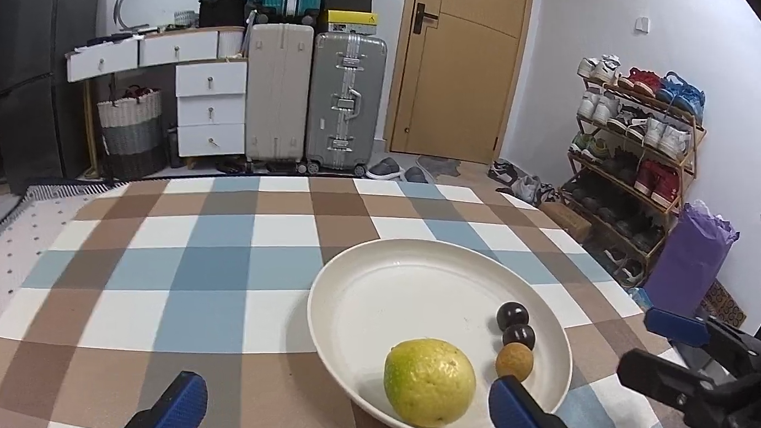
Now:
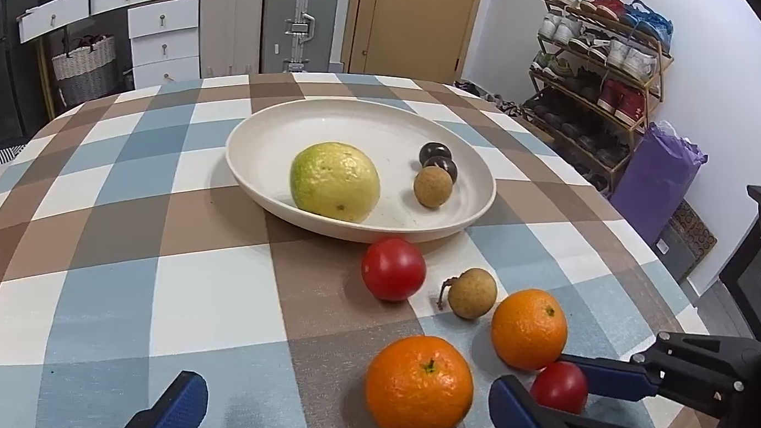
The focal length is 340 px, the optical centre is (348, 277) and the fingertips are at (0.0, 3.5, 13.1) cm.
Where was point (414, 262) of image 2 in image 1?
out of view
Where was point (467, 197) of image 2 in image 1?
[542, 368]
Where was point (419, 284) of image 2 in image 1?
out of view
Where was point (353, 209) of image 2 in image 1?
[450, 419]
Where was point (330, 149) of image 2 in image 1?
[431, 353]
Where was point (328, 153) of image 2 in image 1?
[429, 358]
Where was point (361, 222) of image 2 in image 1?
out of view
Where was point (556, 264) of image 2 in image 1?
[613, 427]
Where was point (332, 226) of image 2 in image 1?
out of view
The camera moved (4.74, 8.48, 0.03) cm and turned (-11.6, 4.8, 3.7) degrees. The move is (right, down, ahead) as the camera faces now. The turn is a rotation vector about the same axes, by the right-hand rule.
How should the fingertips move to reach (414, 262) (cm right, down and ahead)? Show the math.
In image 1: out of view, so can't triangulate
Depth by eye ~ 18.7 cm
Right of the camera = (x - centre x) * depth / focal length = (414 - 348) * 18.7 / 340 = 3.6 cm
Down from the camera = (y - centre y) * depth / focal length = (262 - 277) * 18.7 / 340 = -0.8 cm
From the fingertips = (right, down, depth) - fingertips = (3.6, -0.8, 18.7) - (0.0, 3.5, 13.1) = (3.6, -4.3, 5.6) cm
Between the fingers? no
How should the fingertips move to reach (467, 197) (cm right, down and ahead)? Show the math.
In image 1: (542, 368)
Lens distortion: too large to triangulate
Depth by eye ~ 28.2 cm
Right of the camera ~ 10.5 cm
Down from the camera ~ -7.1 cm
From the fingertips = (right, down, depth) - fingertips = (10.5, -7.1, 28.2) - (0.0, 3.5, 13.1) = (10.5, -10.6, 15.1) cm
Between the fingers? no
